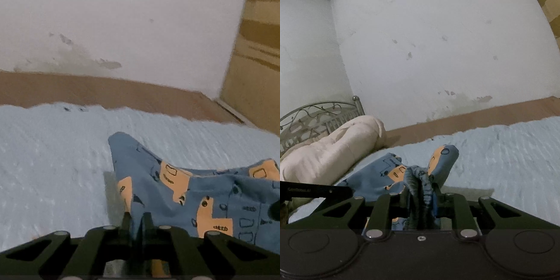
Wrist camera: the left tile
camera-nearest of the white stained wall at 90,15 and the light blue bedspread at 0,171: light blue bedspread
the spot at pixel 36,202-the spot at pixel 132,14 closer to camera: spot at pixel 36,202
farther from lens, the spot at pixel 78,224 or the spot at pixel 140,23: spot at pixel 140,23
